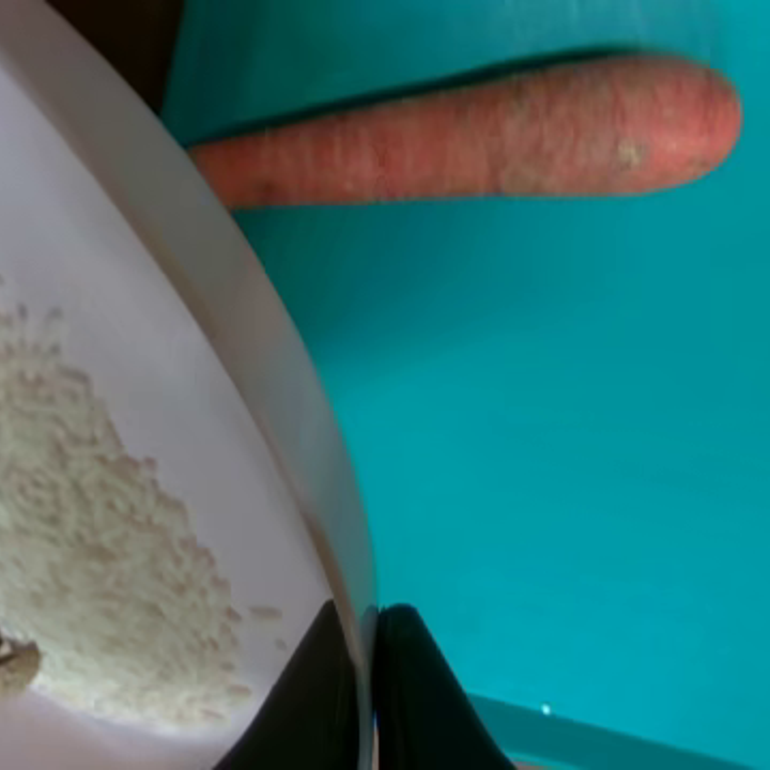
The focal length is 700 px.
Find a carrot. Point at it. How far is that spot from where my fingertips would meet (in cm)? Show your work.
Where the fingertips would meet: pixel (363, 633), depth ≈ 9.5 cm
Carrot: pixel (604, 127), depth ≈ 14.1 cm
Forward = object depth − fingertip depth = 14.1 − 9.5 = 4.6 cm
Right of the fingertips ≈ 4.8 cm
Down from the fingertips ≈ -8.7 cm
Total distance = √(forward² + right² + down²) = √(4.6² + 4.8² + (-8.7)²) = 10.9 cm
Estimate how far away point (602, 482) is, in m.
0.22
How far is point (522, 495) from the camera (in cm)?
22.7
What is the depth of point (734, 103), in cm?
14.1
